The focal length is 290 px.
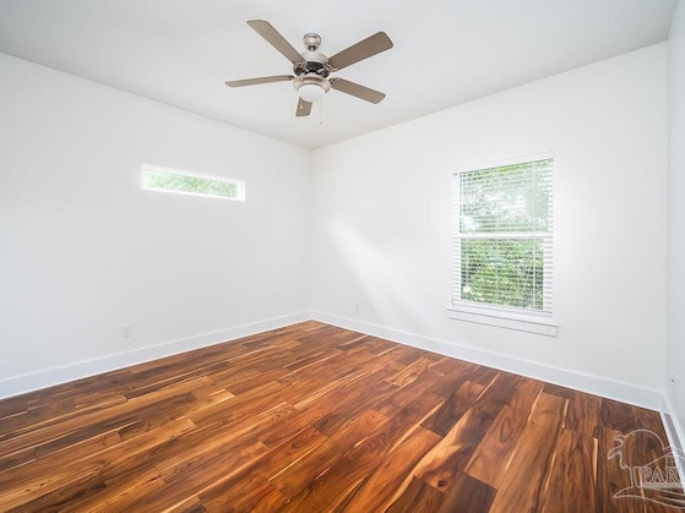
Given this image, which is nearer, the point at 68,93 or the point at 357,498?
the point at 357,498

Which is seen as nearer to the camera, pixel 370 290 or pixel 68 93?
pixel 68 93

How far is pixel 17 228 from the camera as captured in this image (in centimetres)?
253

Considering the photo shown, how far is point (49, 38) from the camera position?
2231 millimetres

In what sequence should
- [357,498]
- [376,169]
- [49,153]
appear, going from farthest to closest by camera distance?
1. [376,169]
2. [49,153]
3. [357,498]

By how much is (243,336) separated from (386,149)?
10.4 ft

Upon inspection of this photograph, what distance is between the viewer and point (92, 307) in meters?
2.87

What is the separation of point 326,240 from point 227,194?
5.22 ft

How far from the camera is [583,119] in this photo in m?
2.35

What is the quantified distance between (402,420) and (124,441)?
1846mm

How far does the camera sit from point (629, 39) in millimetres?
2020

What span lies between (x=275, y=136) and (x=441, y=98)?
2345 millimetres

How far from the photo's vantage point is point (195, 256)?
3552 mm

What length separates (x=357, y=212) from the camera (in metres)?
4.17

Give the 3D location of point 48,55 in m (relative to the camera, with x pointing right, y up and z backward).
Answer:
(-2.40, 1.65, -2.45)

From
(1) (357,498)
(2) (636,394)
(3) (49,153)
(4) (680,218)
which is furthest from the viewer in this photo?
(3) (49,153)

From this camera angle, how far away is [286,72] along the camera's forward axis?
2.58 meters

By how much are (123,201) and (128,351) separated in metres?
1.56

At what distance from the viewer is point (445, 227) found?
3240 millimetres

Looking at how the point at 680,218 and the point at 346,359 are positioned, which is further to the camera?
the point at 346,359

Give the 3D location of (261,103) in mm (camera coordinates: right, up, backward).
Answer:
(-863, 1655, -3137)

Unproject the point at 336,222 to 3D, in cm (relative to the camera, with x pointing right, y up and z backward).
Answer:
(-8, 53, -446)

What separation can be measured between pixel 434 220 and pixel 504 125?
117 cm
